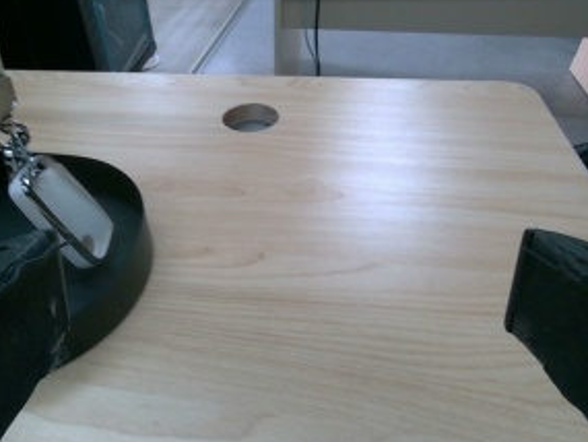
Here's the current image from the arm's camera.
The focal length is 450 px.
How far from the camera would you say the spot at [502, 71] is, in cm? Just the number.
192.8
Roughly how far is the spot at [260, 343] from the fob at [60, 209] in the actual scene, in cm? Just the number.
12.2
Out of the fob at [60, 209] and the spot at [355, 46], which is closer in?
fob at [60, 209]
How far from the camera would you say the spot at [260, 343] is, in cm? Just the number.
22.4
Please determine how far apart the spot at [355, 46] and the spot at [390, 46] are. [cm] Just the number.
15.9
Could you figure out which of the spot at [527, 372] and the spot at [551, 153] is farther away?
spot at [551, 153]
Along the viewing direction, how far away is the spot at [531, 414], in cm? Just the number.
20.2
Along the viewing direction, how far away is the spot at [390, 46], in cm? Just the number.
211.6
